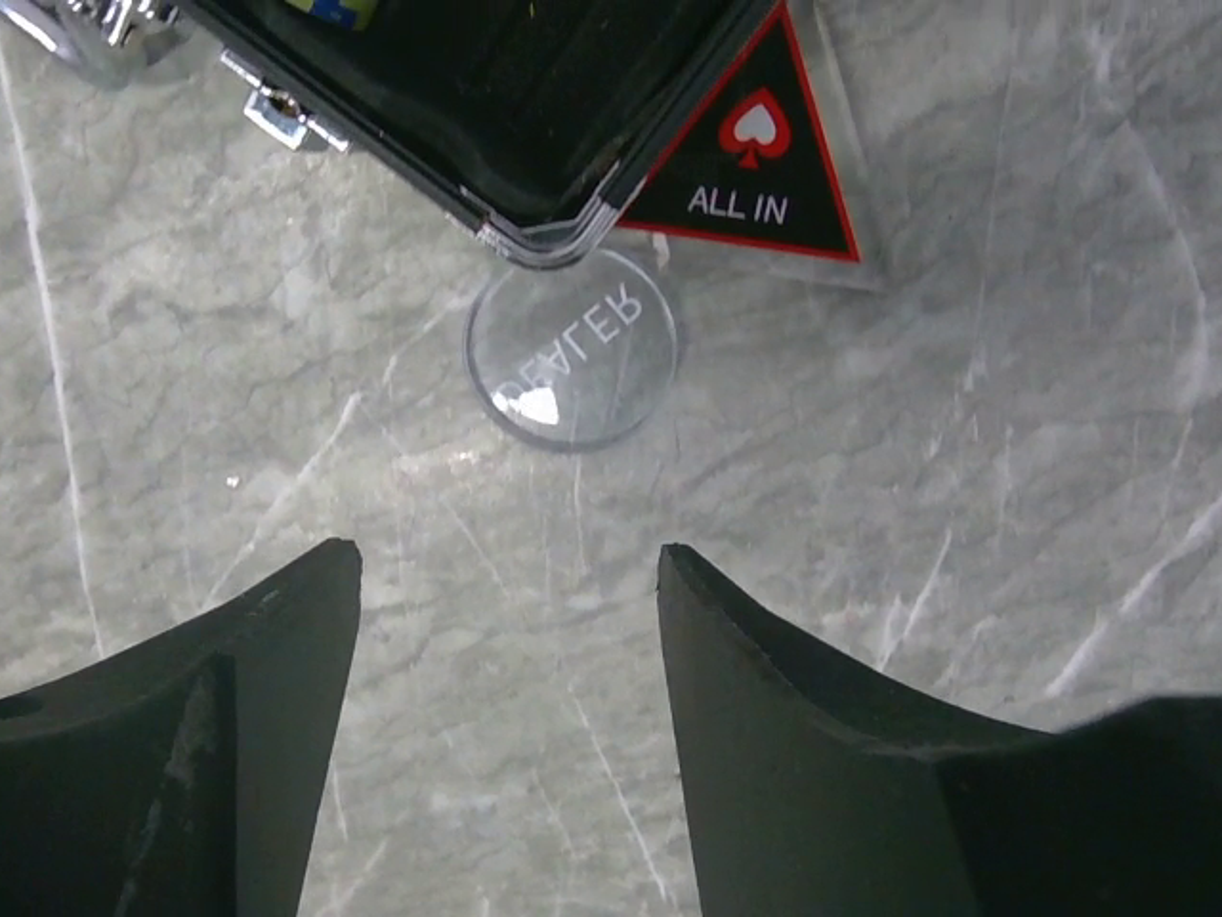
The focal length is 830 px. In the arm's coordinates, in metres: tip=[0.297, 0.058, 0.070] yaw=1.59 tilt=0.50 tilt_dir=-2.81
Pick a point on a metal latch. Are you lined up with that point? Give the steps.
Metal latch: pixel (275, 113)
Going straight down, the gripper lands at: (557, 433)
Offset right in the picture ≈ -0.046 m
Offset up in the picture ≈ 0.074 m
Picture right, in the arm's axes = (cos(yaw), sin(yaw)) = (cos(1.59), sin(1.59)) = (-0.019, 1.000)
Picture up, in the arm's axes = (-sin(yaw), cos(yaw)) = (-1.000, -0.019)
Move = offset right × picture right + offset up × picture up = -0.046 × (-0.019, 1.000) + 0.074 × (-1.000, -0.019) = (-0.073, -0.047) m
New position = tip + move = (0.297, 0.058) + (-0.073, -0.047) = (0.224, 0.011) m
Length of the move = √((-0.073)² + (-0.047)²) = 0.087 m
Lined up (within 0.02 m)? 0.087 ≥ 0.02, so no
